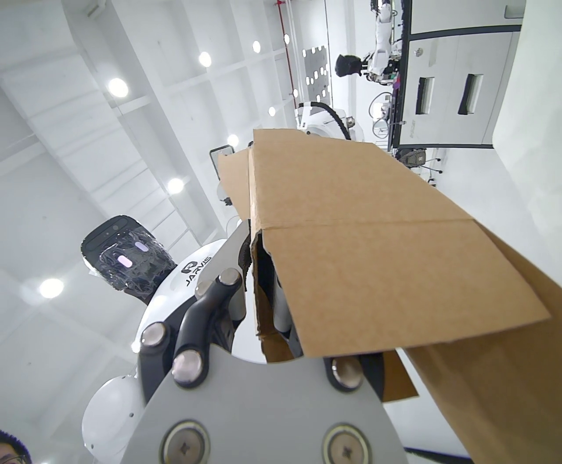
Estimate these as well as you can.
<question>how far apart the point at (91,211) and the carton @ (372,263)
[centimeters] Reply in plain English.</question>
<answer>Straight-line distance, the point at (91,211) to the carton @ (372,263): 348 cm.</answer>
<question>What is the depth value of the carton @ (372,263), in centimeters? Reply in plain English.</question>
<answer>From where the picture was taken, the carton @ (372,263) is about 8 cm away.</answer>
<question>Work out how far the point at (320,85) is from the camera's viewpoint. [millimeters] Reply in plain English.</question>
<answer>Measured from the camera, the point at (320,85) is 5455 mm away.</answer>
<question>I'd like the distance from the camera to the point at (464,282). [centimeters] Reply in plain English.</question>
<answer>The estimated depth of the point at (464,282) from the camera is 7 cm.</answer>
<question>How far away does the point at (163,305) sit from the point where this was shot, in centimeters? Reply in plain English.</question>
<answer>The range from the camera to the point at (163,305) is 38 cm.</answer>
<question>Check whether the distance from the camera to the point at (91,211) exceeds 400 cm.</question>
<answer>no</answer>
